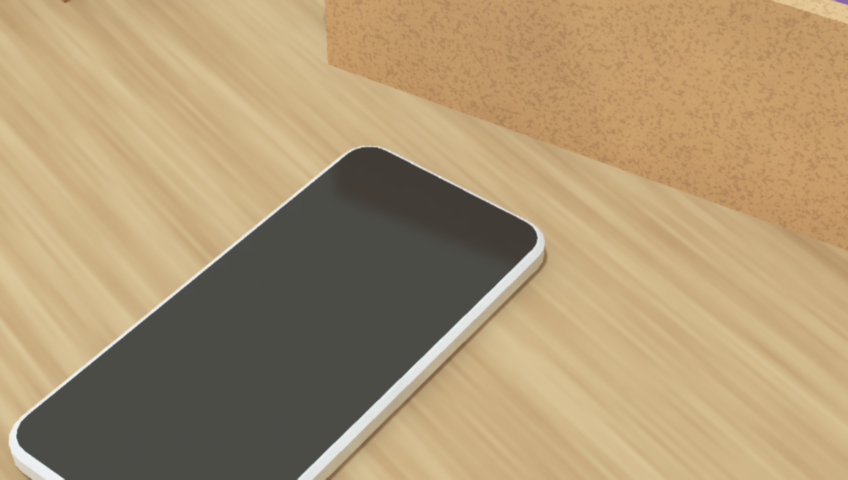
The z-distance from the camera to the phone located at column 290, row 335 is 16.3 inches.
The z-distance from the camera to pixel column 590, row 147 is 18.7 inches.
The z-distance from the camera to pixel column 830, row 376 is 16.3 inches.
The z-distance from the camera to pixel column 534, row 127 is 18.9 inches.
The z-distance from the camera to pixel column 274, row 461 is 15.1 inches.
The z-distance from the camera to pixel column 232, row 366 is 15.9 inches.
